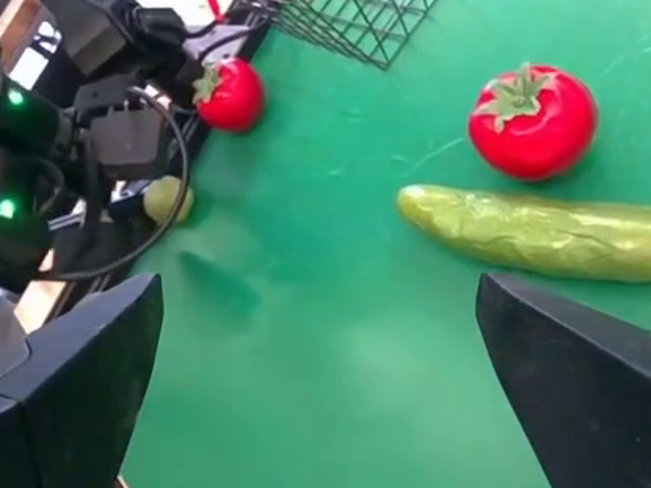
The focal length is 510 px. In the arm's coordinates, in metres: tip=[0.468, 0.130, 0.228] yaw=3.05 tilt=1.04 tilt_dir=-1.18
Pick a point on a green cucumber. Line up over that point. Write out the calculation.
Green cucumber: pixel (549, 233)
Going straight down, the gripper lands at: (582, 421)
Gap right in the picture ≈ 0.016 m (measured parallel to the ground, though from here the point appears left of the landing spot)
Gap up in the picture ≈ 0.092 m
Picture right, in the arm's axes = (cos(yaw), sin(yaw)) = (cos(3.05), sin(3.05)) = (-0.996, 0.091)
Picture up, in the arm's axes = (-sin(yaw), cos(yaw)) = (-0.091, -0.996)
Move = gap right * picture right + gap up * picture up = 0.016 * (-0.996, 0.091) + 0.092 * (-0.091, -0.996) = (-0.024, -0.090) m
New position = tip + move = (0.468, 0.130) + (-0.024, -0.090) = (0.444, 0.040) m
Length of the move = sqrt((-0.024)^2 + (-0.090)^2) = 0.093 m
Lined up before the move (within 0.02 m)? 0.093 >= 0.02, so no
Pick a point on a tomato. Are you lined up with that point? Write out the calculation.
Tomato: pixel (534, 121)
Going straight down, the gripper lands at: (582, 421)
Gap right in the picture ≈ 0.027 m (measured parallel to the ground, though from here the point appears left of the landing spot)
Gap up in the picture ≈ 0.149 m
Picture right, in the arm's axes = (cos(yaw), sin(yaw)) = (cos(3.05), sin(3.05)) = (-0.996, 0.091)
Picture up, in the arm's axes = (-sin(yaw), cos(yaw)) = (-0.091, -0.996)
Move = gap right * picture right + gap up * picture up = 0.027 * (-0.996, 0.091) + 0.149 * (-0.091, -0.996) = (-0.040, -0.146) m
New position = tip + move = (0.468, 0.130) + (-0.040, -0.146) = (0.428, -0.016) m
Length of the move = sqrt((-0.040)^2 + (-0.146)^2) = 0.151 m
Lined up (within 0.02 m)? 0.151 >= 0.02, so no
